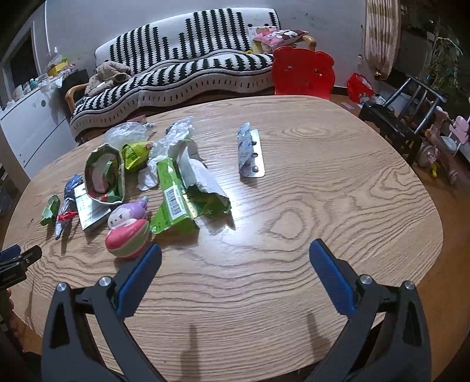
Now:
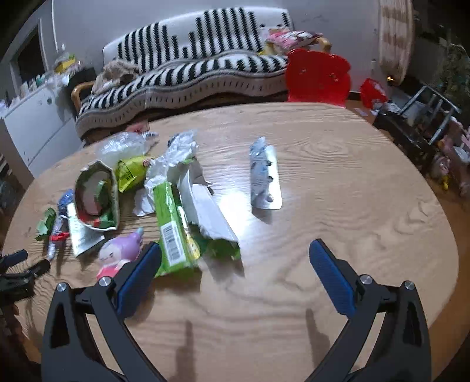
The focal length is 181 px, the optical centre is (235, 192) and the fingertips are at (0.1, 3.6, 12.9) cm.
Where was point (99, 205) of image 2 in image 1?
[106, 183]
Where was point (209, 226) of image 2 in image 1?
[205, 184]
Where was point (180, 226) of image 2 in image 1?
[180, 191]
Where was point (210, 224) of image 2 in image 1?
[206, 183]
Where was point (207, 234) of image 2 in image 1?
[204, 188]
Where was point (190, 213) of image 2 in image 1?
[189, 178]
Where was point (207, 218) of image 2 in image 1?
[203, 179]
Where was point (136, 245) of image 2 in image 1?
[142, 208]
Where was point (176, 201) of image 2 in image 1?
[177, 171]
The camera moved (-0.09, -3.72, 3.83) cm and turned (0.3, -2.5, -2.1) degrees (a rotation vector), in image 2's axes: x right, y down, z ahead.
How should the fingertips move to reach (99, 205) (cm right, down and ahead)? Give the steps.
Same point in image 1: (106, 183)
Lens distortion: too large to triangulate
Estimated depth ~ 18.5 cm
Right of the camera ~ -17.6 cm
Down from the camera ~ 1.7 cm
Offset = (right, down, depth) - fingertips = (-17.6, 1.7, 18.5) - (0.1, 3.6, 12.9) = (-17.7, -1.9, 5.6) cm
Would closing now pinch that exact spot? no
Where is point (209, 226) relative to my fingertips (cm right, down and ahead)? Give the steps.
Same point in image 1: (205, 184)
Lens distortion: small
Corrected for the turn = (205, 184) rotated by (-0.3, 2.5, 2.1) degrees = (213, 184)
Shift in y = 184 - 226 = -42 px
Pixels from centre = 184 - 192 = -8 px
Depth = (focal length * move down - pixels from centre * move ahead) / shift = (181 * (-3.72) - (-8) * 3.83) / (-42) = (-673.32 - (-30.64)) / (-42) = -642.68 / (-42) = 15.3 cm
Right of the camera = (x - centre x) * depth / focal length = (209 - 235) * 15.3 / 181 = -2.2 cm
Down from the camera = (y - centre y) * depth / focal length = (226 - 192) * 15.3 / 181 = 2.9 cm
Offset = (right, down, depth) - fingertips = (-2.2, 2.9, 15.3) - (0.1, 3.6, 12.9) = (-2.3, -0.7, 2.4) cm
Would closing now pinch that exact spot? no
